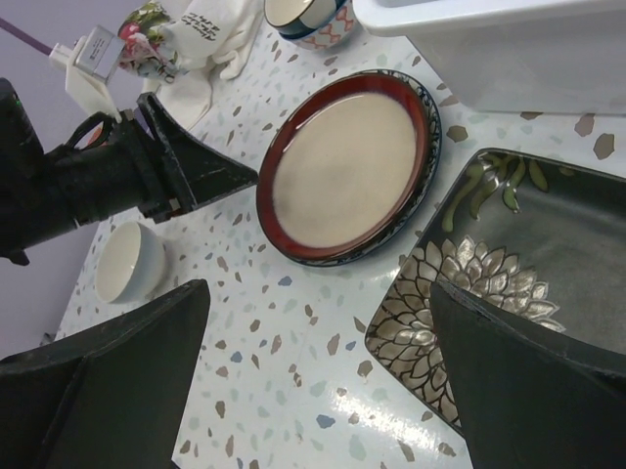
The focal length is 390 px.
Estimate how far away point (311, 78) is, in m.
0.497
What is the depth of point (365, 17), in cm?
24.5
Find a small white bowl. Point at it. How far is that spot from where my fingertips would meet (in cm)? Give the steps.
Where the fingertips would meet: at (317, 286), depth ≈ 14.9 cm
Small white bowl: at (131, 264), depth ≈ 50.9 cm
Ahead = object depth - fingertip depth = 50.9 - 14.9 = 36.0 cm
Right of the fingertips ≈ -25.0 cm
Down from the fingertips ≈ 1.4 cm
Total distance = sqrt(ahead^2 + right^2 + down^2) = sqrt(36.0^2 + (-25.0)^2 + 1.4^2) = 43.9 cm
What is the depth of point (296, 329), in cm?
38.9
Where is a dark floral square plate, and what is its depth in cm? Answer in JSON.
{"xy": [526, 232], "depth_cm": 27.7}
